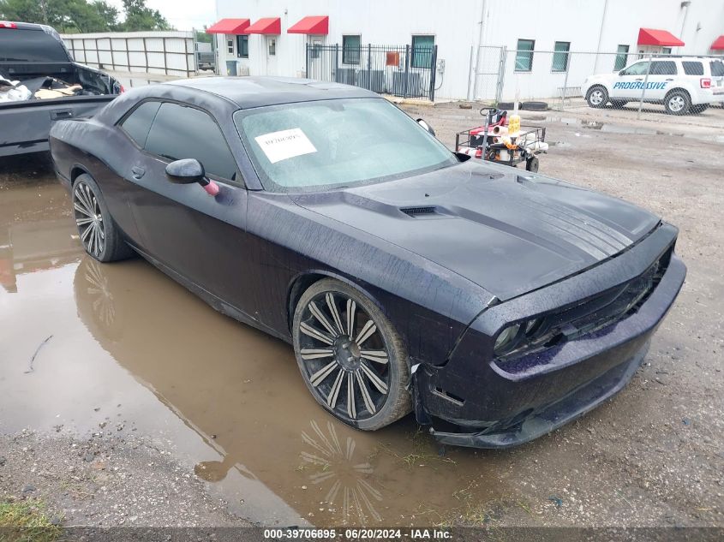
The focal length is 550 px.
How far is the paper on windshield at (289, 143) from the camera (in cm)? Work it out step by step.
Edge pixels: (254, 138), (316, 151)
True span ≈ 36.9 cm
Apparent span = √((316 - 254)² + (151 - 138)²) = 63 px
Depth = focal length · true span / apparent span = 550 · 36.9 / 63 = 322.1 cm
